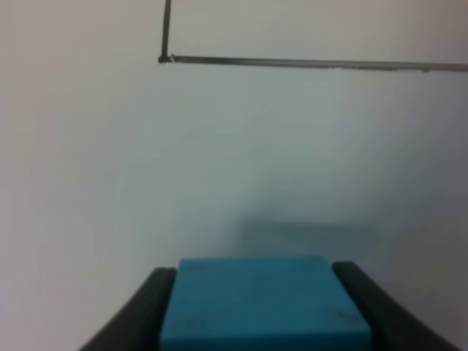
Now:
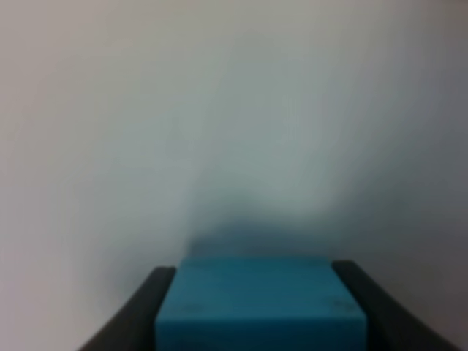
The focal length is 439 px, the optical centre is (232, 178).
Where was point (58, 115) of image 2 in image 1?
[88, 160]
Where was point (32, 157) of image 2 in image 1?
[66, 191]
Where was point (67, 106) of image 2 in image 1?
[95, 153]
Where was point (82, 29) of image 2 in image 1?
[109, 98]
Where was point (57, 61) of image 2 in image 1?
[89, 121]
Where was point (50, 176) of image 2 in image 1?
[78, 206]
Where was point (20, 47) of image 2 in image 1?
[63, 109]
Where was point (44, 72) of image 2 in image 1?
[79, 128]
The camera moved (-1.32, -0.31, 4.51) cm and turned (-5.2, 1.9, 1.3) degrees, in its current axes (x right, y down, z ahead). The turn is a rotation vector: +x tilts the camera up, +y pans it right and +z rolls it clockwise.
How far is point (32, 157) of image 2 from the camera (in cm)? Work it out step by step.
Match in image 1: (66, 191)
Lens distortion: small
Corrected for the turn = (66, 191) rotated by (5.2, -1.9, -1.3) degrees = (49, 155)
Shift in x = 49 - 32 = 17 px
Pixels from centre = 49 - 232 = -183 px
Depth = (focal length * move right - pixels from centre * move ahead) / shift = (439 * (-1.32) - (-183) * 4.51) / 17 = (-579.48 - (-825.33)) / 17 = 245.85 / 17 = 14.5 cm
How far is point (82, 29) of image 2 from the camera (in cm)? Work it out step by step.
Match in image 1: (109, 98)
Lens distortion: small
Corrected for the turn = (109, 98) rotated by (5.2, -1.9, -1.3) degrees = (88, 58)
Shift in y = 58 - 29 = 29 px
Pixels from centre = 58 - 178 = -120 px
Depth = (focal length * move down - pixels from centre * move ahead) / shift = (439 * (-0.31) - (-120) * 4.51) / 29 = (-136.09 - (-541.2)) / 29 = 405.11 / 29 = 14.0 cm
